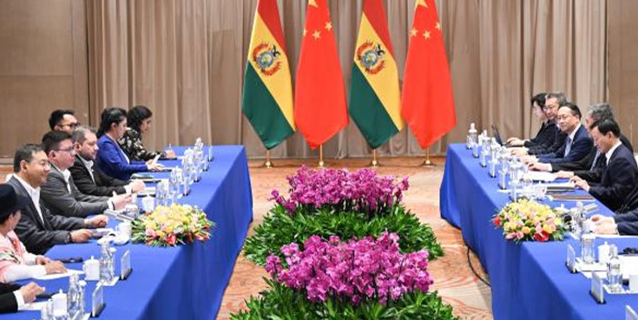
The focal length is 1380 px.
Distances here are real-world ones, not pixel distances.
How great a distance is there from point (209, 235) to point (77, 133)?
184 cm

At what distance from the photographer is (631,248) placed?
22.2ft

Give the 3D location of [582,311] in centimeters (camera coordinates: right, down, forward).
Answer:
(105, 60, 542)

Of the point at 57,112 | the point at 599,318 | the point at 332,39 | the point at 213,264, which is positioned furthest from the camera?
the point at 332,39

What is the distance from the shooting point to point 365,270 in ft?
23.0

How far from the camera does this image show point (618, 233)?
7.58 metres

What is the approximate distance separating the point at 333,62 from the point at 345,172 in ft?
16.6

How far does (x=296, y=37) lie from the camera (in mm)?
16196

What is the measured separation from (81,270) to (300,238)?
11.6 feet

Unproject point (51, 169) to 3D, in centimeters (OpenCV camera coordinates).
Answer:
(-163, 6, 840)

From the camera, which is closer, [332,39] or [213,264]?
[213,264]

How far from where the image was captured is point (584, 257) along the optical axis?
635 cm

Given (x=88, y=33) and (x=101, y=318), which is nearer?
(x=101, y=318)

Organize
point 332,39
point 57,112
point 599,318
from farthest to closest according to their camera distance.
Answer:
point 332,39 > point 57,112 > point 599,318

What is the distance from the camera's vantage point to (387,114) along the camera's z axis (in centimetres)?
1578

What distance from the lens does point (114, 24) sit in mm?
16068

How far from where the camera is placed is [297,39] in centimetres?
1619

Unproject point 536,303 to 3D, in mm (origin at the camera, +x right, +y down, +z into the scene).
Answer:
(1016, 671, 6413)

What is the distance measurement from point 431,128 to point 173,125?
3.03 metres

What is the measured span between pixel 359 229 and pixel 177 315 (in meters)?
3.45

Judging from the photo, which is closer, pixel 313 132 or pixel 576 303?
pixel 576 303

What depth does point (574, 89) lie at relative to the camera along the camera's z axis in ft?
53.2

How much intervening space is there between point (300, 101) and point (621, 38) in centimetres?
382
